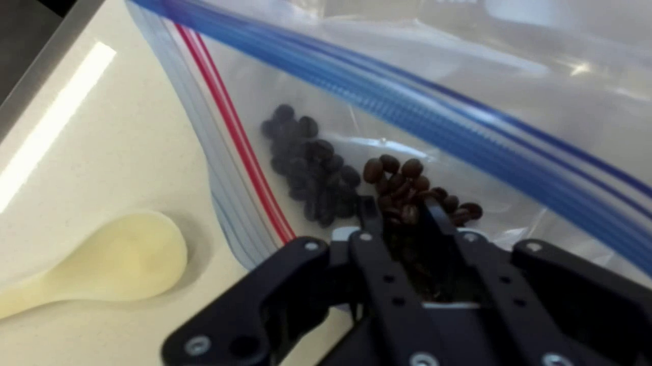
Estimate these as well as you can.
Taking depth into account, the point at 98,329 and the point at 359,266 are 13.2cm apart.
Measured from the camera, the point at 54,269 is 15.3cm away.
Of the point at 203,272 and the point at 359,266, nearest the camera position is the point at 359,266.
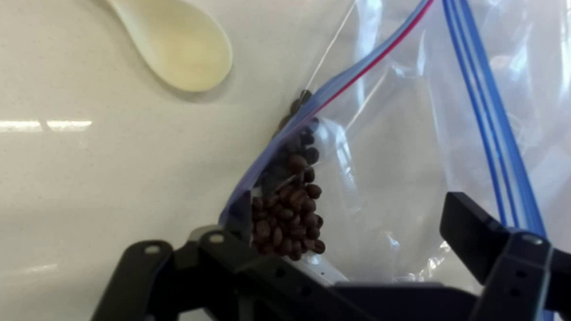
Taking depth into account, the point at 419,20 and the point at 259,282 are 19.9cm apart.
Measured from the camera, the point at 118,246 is 17.8cm away.
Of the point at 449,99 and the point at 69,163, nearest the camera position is the point at 69,163.
